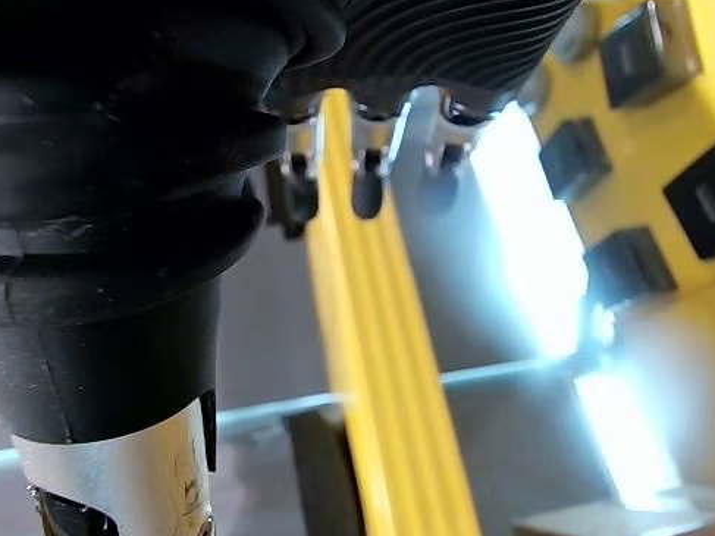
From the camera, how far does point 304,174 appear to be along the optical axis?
16.9cm

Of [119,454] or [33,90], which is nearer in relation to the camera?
[33,90]

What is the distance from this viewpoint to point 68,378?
2.54 inches

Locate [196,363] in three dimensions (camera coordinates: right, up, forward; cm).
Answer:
(-2.9, -1.7, 7.8)

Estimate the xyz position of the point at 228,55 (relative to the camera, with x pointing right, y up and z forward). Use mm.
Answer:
(-17, 28, 56)

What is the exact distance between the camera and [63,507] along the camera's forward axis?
0.08m

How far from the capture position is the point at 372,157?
0.18m

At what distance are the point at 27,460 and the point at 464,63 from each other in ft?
0.39

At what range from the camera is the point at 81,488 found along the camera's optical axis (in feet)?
0.25

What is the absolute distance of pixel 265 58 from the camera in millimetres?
61

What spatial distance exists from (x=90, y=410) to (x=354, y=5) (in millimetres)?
82

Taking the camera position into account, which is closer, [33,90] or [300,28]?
[33,90]

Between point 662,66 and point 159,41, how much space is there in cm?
72.6

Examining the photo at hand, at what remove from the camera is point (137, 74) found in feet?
0.15

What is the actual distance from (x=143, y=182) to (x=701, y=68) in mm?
740

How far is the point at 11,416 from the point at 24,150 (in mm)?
49

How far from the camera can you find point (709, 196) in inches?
22.90

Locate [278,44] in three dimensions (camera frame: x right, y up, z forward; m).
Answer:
(-0.011, 0.031, 0.062)

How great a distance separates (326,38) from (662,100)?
71.5 cm

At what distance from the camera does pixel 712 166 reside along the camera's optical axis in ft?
1.89

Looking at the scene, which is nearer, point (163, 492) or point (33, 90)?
point (33, 90)
